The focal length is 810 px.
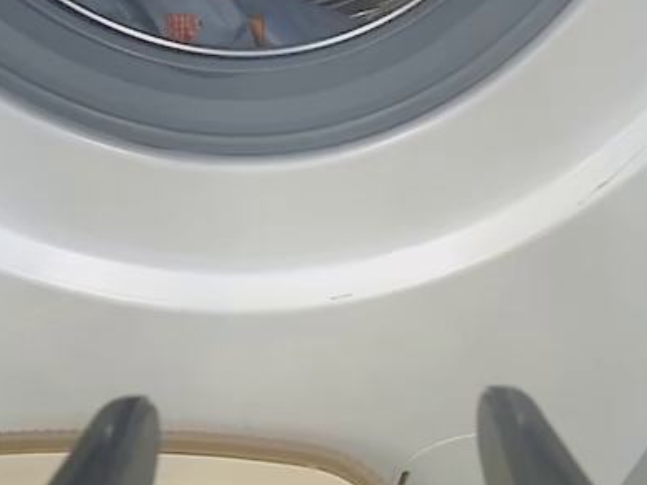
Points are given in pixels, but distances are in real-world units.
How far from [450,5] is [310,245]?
13.1cm

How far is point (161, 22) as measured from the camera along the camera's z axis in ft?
1.423

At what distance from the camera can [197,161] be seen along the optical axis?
37.5cm

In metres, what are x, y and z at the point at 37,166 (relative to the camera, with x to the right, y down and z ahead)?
(-0.128, -0.034, 0.367)

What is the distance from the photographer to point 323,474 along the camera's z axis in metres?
0.436

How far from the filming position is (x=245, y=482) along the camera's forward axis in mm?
450

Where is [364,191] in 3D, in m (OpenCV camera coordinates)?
(0.020, -0.024, 0.387)

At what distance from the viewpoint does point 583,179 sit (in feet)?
1.236

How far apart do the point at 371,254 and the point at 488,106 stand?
9.2 cm

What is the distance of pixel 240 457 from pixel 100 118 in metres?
0.199

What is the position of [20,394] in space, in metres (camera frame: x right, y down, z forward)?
(-0.162, 0.082, 0.433)

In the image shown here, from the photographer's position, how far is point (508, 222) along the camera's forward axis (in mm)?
390

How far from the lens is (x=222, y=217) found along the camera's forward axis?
1.287ft

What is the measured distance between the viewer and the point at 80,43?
35.6cm

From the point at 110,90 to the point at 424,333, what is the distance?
0.652 ft

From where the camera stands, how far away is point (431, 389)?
0.457 meters

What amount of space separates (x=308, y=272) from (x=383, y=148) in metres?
0.075

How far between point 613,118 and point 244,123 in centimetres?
16.5
